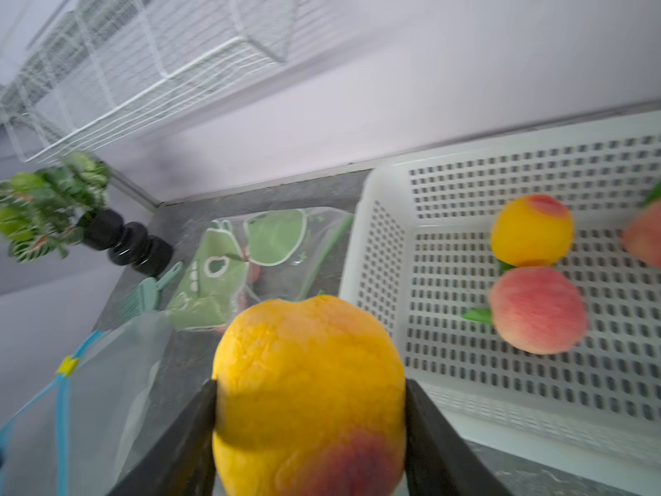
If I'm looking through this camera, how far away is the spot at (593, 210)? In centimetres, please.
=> around 32.6 centimetres
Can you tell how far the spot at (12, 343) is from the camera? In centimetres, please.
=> around 57.0 centimetres
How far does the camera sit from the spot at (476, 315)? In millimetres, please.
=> around 327 millimetres
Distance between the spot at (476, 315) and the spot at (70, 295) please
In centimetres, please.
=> around 90.1 centimetres
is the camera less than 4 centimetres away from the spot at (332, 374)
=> no
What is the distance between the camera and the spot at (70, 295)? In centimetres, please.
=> around 66.2 centimetres
